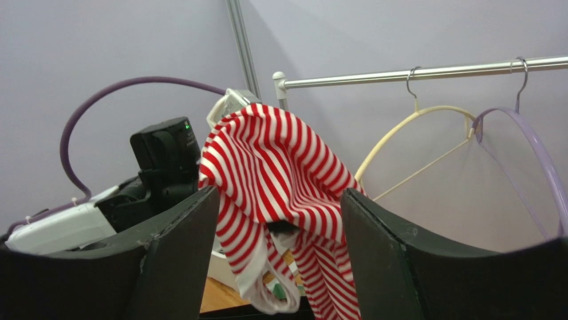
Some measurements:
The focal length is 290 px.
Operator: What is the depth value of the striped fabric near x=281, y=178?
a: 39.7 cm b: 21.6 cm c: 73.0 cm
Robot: b
